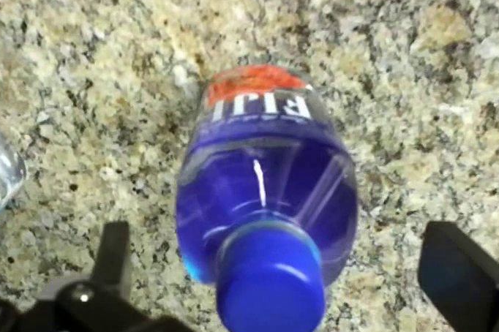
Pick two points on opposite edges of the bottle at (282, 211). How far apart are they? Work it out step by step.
True size ≈ 6.4 cm
Edge pixels: (177, 176), (354, 235)
Apparent size = sqrt((354 - 177)^2 + (235 - 176)^2) = 187 px
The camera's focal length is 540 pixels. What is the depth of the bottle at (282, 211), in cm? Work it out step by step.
Depth = focal length * true size / apparent size = 540 * 6.4 / 187 = 18.5 cm
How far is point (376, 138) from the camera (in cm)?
30.4
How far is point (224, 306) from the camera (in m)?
0.147
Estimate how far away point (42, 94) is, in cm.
31.7
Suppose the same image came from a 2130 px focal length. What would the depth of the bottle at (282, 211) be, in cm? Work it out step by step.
Depth = focal length * true size / apparent size = 2130 * 6.4 / 187 = 72.9 cm
